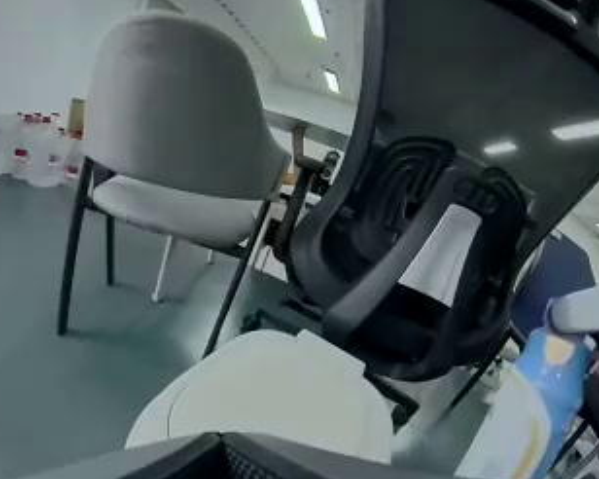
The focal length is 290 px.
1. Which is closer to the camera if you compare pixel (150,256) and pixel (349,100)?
pixel (150,256)
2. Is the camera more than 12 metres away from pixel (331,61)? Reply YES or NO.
NO
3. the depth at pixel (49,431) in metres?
about 0.38 metres
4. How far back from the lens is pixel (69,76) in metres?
about 2.12 metres
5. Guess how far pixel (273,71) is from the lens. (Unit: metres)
about 4.99 metres
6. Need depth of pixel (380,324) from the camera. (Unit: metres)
about 0.53 metres
